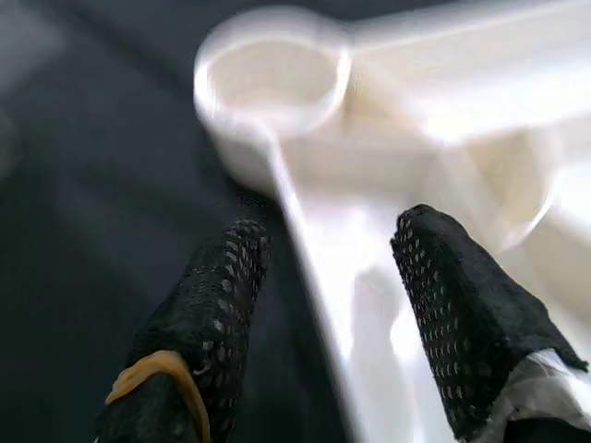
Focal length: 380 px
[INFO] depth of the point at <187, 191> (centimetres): 16.0
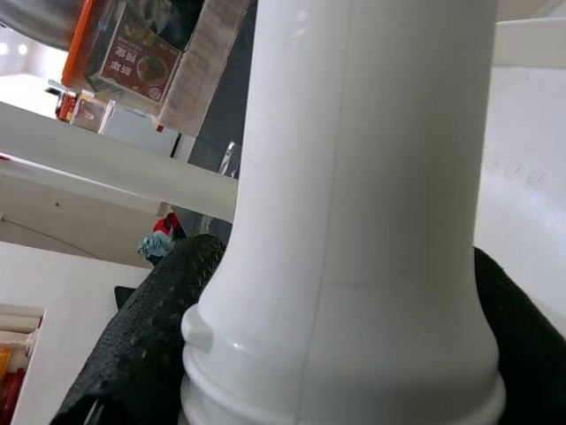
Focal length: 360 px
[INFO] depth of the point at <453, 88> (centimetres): 5.8
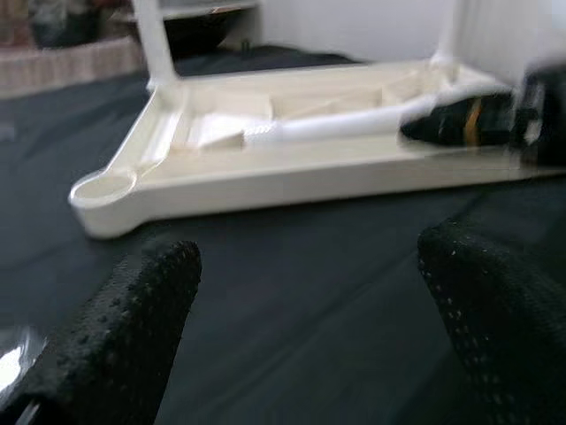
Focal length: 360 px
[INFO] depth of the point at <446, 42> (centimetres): 60.4
